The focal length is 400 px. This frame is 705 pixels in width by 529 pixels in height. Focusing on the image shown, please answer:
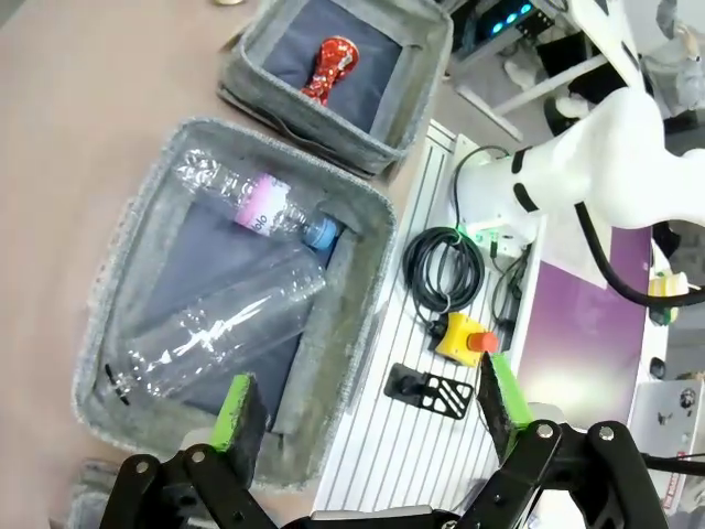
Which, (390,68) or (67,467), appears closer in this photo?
(67,467)

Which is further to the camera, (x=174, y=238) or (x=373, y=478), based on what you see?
(x=373, y=478)

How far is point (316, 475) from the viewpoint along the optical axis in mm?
311

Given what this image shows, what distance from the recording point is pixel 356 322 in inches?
14.28

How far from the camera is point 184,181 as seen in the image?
1.108 feet

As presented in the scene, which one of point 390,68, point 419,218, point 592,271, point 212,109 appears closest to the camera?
point 212,109

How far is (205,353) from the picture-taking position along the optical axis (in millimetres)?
376

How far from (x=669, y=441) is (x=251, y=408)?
3.515 feet

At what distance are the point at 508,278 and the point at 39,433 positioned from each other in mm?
812

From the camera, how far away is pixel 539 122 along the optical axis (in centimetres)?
206.4

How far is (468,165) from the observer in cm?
73.9

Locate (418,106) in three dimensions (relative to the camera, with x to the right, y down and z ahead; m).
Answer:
(0.081, -0.205, 0.467)

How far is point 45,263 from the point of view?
0.312 metres

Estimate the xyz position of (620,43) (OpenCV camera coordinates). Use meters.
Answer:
(1.294, -1.096, 1.391)

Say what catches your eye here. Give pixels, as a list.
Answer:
- clear bottles (219, 324)

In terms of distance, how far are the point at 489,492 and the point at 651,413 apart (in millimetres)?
1096

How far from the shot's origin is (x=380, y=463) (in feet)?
2.008

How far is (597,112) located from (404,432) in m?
0.607
